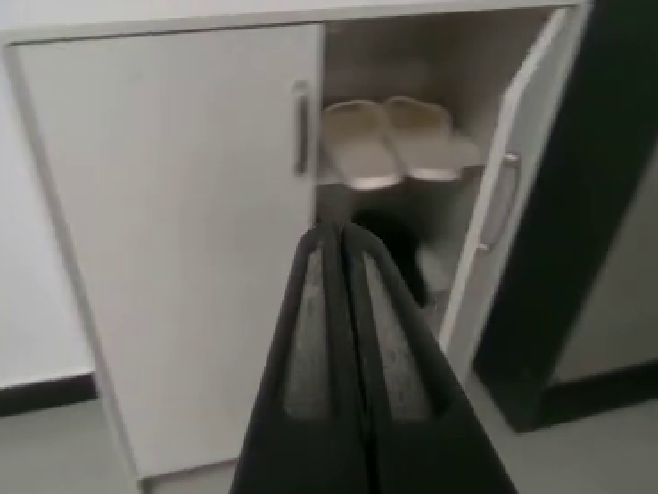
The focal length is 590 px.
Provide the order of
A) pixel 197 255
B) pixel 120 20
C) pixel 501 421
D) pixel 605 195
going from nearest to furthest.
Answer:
pixel 120 20 < pixel 197 255 < pixel 605 195 < pixel 501 421

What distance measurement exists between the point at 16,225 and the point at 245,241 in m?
0.387

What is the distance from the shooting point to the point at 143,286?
54.5 centimetres

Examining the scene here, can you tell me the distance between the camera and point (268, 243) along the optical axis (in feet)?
1.857

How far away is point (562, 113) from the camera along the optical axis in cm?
79.7

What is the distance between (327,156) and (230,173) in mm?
162

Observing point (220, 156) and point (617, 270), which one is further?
point (617, 270)

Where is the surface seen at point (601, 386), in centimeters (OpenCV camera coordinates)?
(44.3, 22.7, 97.8)

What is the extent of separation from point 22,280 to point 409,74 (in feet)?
1.998

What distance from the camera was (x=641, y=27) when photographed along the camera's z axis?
2.178ft

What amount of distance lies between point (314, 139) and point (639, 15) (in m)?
0.413

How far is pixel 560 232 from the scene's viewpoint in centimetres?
82.3

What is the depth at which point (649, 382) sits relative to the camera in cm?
103.3

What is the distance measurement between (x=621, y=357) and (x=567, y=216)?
279mm

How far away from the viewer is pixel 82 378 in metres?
0.937

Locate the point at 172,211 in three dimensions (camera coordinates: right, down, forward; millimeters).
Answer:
(-138, -31, 507)

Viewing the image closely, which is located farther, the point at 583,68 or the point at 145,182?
the point at 583,68

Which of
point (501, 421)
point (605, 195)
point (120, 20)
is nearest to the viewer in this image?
point (120, 20)

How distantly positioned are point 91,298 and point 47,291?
0.350 meters

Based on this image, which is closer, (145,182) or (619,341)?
(145,182)

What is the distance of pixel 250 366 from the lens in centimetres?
66.5

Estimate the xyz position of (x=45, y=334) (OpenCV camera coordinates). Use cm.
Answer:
(-43.7, 13.4, 87.2)

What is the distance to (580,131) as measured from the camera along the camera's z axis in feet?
2.520
